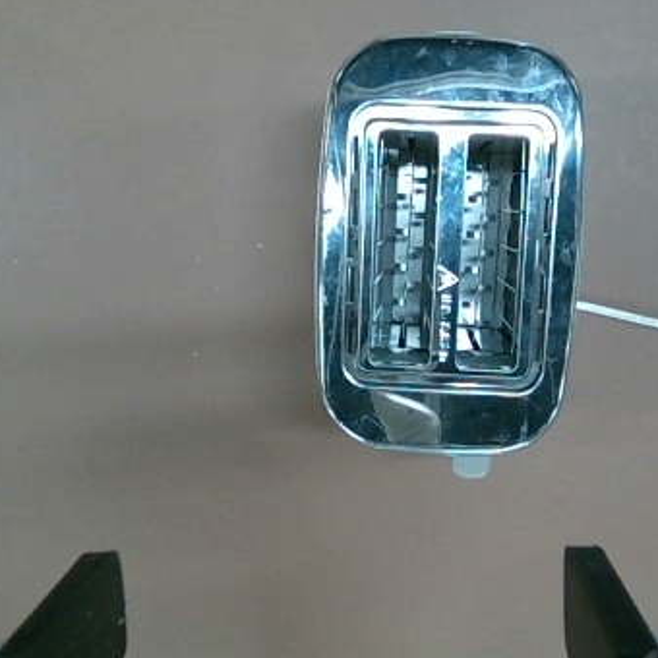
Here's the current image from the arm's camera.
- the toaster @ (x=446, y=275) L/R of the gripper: right
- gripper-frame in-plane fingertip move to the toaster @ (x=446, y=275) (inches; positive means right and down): [1.7, -1.4]
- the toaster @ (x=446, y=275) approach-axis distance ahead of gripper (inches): 11.1
